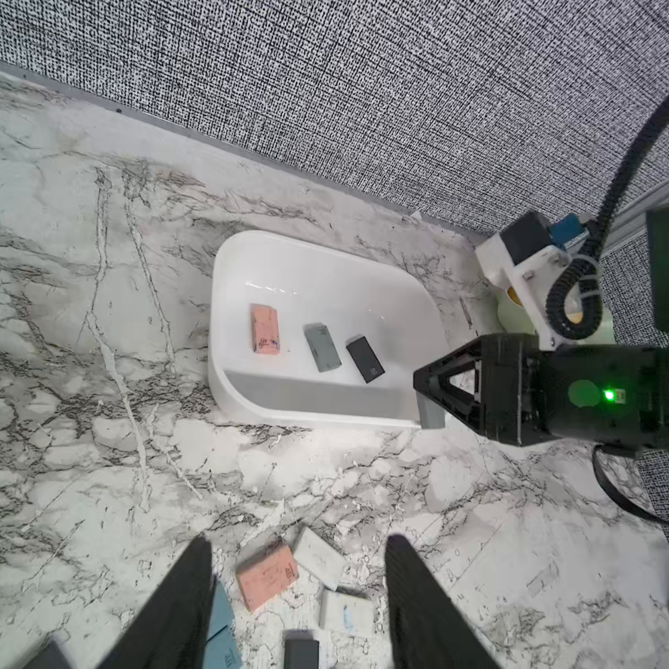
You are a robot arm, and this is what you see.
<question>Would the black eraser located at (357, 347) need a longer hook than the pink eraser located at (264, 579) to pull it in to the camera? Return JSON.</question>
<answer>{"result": "yes"}</answer>
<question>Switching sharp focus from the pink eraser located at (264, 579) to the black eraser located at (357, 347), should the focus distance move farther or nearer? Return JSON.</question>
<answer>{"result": "farther"}</answer>
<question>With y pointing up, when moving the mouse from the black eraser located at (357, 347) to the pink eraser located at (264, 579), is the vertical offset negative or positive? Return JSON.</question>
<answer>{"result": "negative"}</answer>
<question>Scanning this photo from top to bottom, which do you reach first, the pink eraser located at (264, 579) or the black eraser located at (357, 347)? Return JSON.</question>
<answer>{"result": "the black eraser"}</answer>
